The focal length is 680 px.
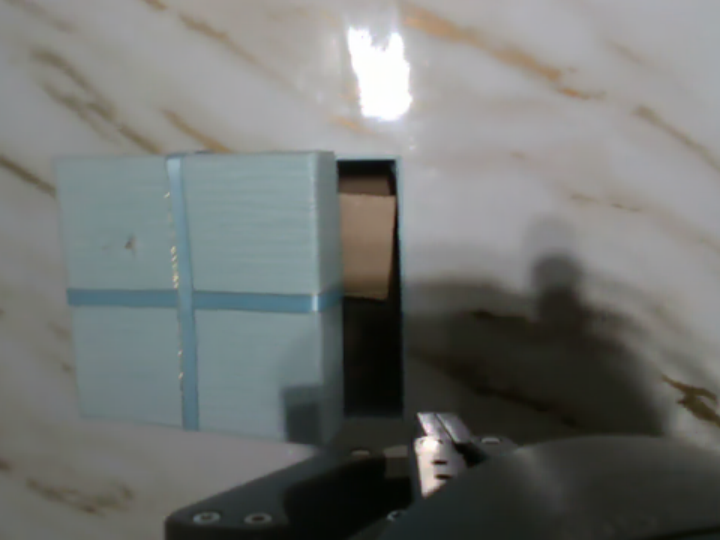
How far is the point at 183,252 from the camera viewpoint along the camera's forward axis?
0.345m

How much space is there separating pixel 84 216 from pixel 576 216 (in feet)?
0.950

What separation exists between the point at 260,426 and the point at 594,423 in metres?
0.225

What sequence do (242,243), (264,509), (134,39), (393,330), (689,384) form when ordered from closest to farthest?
(264,509) < (242,243) < (393,330) < (134,39) < (689,384)

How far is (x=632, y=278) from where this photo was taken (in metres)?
0.433

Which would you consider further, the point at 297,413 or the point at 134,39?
the point at 134,39

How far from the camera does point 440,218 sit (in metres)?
0.428

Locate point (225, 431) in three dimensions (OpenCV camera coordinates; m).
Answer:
(-0.071, 0.085, 0.356)

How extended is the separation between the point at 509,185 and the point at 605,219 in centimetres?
6.2

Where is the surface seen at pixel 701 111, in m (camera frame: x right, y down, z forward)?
(0.203, -0.094, 0.419)

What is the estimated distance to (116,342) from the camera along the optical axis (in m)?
0.365

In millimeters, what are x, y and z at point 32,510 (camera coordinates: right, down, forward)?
(-227, 167, 459)

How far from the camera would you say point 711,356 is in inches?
17.29

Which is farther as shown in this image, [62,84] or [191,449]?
[191,449]

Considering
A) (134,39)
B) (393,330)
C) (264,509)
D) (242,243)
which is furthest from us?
(134,39)

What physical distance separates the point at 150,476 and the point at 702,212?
393 millimetres

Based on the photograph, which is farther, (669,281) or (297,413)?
(669,281)

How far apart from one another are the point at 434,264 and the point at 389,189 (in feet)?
0.225

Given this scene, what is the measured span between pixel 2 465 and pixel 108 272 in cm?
19.7

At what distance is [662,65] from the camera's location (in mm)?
416

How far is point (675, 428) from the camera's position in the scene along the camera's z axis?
1.464ft

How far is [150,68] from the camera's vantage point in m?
0.416

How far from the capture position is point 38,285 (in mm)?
436
